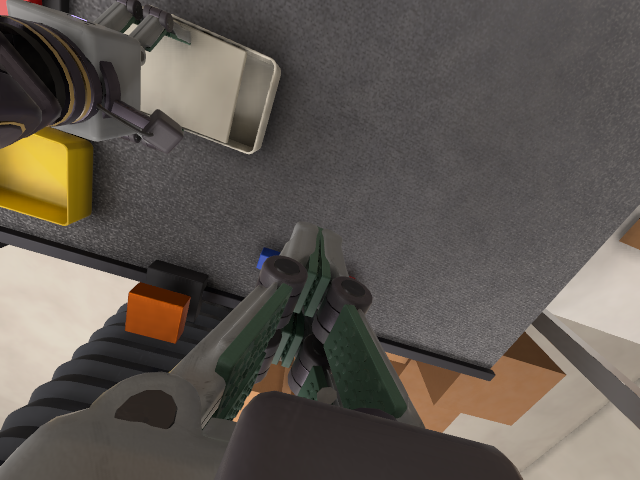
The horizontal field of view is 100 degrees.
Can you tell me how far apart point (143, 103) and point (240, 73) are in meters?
0.130

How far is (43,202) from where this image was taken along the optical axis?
1.457ft

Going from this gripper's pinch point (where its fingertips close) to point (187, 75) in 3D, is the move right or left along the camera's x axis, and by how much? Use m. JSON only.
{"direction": "left", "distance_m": 0.152}

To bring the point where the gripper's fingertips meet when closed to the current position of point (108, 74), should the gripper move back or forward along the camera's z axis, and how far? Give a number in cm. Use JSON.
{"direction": "forward", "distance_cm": 7.1}

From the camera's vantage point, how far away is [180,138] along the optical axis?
0.773 feet

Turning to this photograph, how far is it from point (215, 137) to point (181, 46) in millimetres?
102

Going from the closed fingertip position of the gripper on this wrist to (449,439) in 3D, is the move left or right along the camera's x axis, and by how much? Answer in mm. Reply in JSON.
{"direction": "right", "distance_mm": 23}

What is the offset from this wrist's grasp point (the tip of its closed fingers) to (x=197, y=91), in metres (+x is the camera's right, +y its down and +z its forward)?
(-0.143, -0.206, 0.200)

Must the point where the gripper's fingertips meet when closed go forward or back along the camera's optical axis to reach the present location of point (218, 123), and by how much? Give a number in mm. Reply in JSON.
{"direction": "forward", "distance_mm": 216}

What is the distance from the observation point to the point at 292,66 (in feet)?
1.224

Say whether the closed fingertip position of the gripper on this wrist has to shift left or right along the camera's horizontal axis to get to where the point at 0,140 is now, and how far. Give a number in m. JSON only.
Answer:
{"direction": "left", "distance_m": 0.167}

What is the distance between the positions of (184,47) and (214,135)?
3.87 inches

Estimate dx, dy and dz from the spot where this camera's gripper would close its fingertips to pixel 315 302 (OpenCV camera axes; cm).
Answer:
(0.7, 0.3, -3.2)

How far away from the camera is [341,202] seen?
0.456 m

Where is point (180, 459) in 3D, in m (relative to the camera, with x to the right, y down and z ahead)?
(-0.019, 0.029, 0.036)

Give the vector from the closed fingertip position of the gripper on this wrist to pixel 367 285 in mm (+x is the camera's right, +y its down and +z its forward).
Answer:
(102, 68, 392)

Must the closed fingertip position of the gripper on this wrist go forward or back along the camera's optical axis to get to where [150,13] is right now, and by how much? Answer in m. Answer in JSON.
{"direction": "forward", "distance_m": 0.122}

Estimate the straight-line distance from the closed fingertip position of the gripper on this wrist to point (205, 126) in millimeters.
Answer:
309

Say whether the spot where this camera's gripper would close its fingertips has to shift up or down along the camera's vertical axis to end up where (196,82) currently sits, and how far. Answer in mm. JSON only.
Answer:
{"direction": "up", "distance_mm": 214}

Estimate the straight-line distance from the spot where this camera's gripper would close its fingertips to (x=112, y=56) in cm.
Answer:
23.5
